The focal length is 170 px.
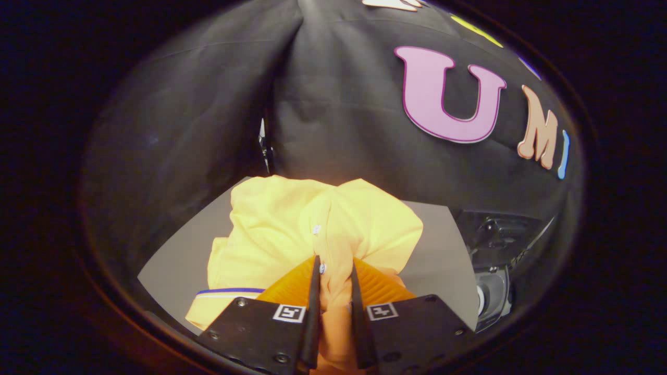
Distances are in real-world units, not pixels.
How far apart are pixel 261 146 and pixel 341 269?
48.5cm

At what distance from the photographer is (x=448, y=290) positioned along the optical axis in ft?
0.389

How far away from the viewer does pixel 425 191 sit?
1.636 ft

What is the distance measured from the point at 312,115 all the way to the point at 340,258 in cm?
45.2

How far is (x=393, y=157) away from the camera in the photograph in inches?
18.39

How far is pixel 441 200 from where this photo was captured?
19.58 inches

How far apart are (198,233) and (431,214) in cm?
33.8

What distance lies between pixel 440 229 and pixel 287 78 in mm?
555

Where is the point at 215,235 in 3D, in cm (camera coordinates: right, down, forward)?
(-15.5, 6.0, 17.2)

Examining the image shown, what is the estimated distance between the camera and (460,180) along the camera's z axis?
433 mm

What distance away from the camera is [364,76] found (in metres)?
0.336

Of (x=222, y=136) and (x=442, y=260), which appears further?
(x=222, y=136)

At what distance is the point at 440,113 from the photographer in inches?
13.39

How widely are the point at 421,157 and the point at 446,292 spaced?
421 mm

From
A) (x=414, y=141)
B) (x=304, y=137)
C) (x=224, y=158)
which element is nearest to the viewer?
(x=224, y=158)

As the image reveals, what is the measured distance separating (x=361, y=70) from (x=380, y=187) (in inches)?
16.25

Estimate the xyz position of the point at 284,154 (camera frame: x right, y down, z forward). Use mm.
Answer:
(-176, -153, 534)

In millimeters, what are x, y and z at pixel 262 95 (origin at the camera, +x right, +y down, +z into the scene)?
(-205, -315, 359)

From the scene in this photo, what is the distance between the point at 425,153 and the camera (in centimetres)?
42.8

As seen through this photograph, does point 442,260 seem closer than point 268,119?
Yes

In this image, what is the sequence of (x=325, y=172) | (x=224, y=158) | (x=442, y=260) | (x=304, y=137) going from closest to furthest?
(x=442, y=260)
(x=224, y=158)
(x=304, y=137)
(x=325, y=172)

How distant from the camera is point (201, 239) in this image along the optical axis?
0.528 ft
